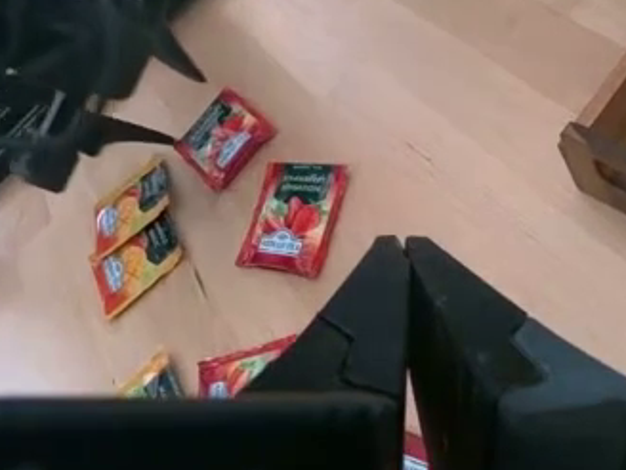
- fingertip move to the red tea sachet seen at (231,369) (mm): left: 85, then down: 191, then forward: 209
- forward end effector travel left to the red packet seen at (287,239) (mm): 258
- the red packet seen at (287,239) L-R distance from jaws (mm): left: 55
